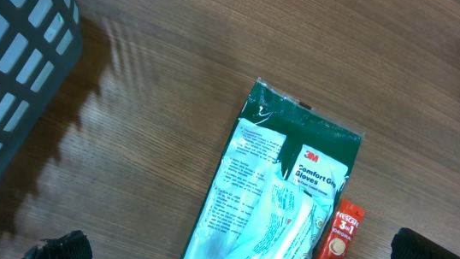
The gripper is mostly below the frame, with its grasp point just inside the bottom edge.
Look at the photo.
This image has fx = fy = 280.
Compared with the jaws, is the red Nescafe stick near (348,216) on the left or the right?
right
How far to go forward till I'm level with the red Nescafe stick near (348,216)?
0.168 m
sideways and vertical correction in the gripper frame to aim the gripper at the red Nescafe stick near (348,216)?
right by 0.110 m, down by 0.128 m
